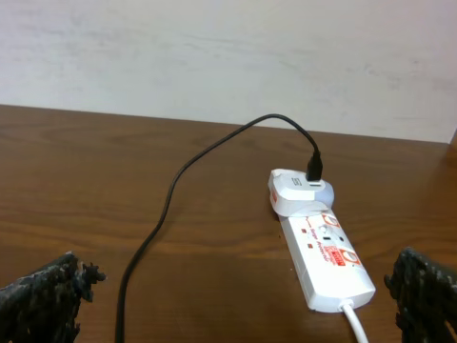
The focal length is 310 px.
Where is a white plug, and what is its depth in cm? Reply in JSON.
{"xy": [295, 191], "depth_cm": 34.7}
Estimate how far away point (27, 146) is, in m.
0.457
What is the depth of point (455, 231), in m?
0.415
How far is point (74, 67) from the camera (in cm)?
54.7
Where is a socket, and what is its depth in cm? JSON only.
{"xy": [328, 256], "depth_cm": 30.4}
